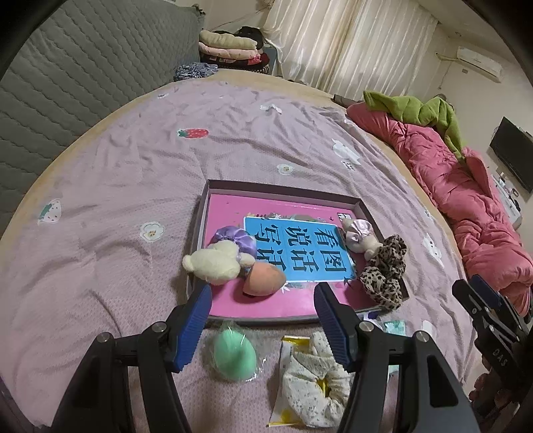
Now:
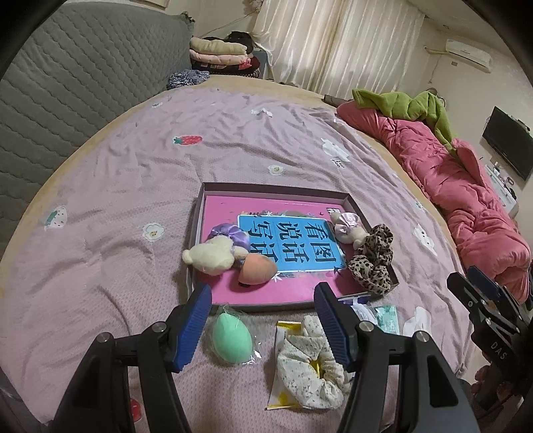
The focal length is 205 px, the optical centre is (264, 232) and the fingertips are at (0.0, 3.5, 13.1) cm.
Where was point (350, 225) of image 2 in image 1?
[362, 234]
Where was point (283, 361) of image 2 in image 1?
[289, 380]
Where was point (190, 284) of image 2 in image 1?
[190, 294]
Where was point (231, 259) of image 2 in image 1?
[236, 268]
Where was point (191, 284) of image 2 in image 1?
[191, 294]
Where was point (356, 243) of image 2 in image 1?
[369, 254]
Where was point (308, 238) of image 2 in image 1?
[318, 245]
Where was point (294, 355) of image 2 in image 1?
[301, 374]
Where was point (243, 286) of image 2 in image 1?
[247, 297]
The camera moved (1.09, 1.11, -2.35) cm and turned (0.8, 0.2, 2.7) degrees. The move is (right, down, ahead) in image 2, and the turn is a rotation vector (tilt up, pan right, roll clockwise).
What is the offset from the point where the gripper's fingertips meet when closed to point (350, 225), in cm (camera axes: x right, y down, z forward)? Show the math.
In image 1: (362, 234)
Lens distortion: too large to triangulate
Depth by eye ≈ 32.9 cm
Right of the camera ≈ 14.8 cm
Down from the camera ≈ -1.2 cm
Offset = (right, down, depth) − fingertips = (14.8, -1.2, 32.9) − (0.0, 3.5, 13.1) = (14.8, -4.7, 19.8) cm
Between the fingers? no
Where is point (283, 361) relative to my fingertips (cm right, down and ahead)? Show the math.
In image 1: (289, 380)
Lens distortion: too large to triangulate
Depth by eye ≈ 18.2 cm
Right of the camera ≈ 2.0 cm
Down from the camera ≈ 13.3 cm
Offset = (right, down, depth) − fingertips = (2.0, 13.3, 18.2) − (0.0, 3.5, 13.1) = (2.0, 9.8, 5.1) cm
Between the fingers? no
